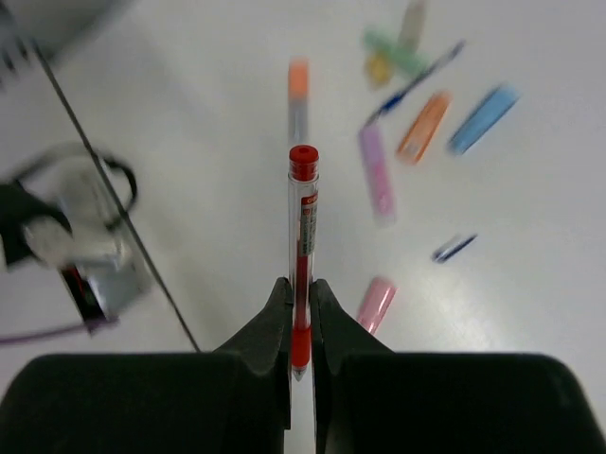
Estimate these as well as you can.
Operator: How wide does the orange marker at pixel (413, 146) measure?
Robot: 2.7 cm
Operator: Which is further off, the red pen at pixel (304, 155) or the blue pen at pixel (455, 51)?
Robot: the blue pen
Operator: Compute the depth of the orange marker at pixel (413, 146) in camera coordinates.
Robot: 41.8 cm
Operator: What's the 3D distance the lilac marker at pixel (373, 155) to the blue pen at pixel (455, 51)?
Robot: 15.4 cm
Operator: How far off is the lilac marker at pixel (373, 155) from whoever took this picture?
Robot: 42.6 cm
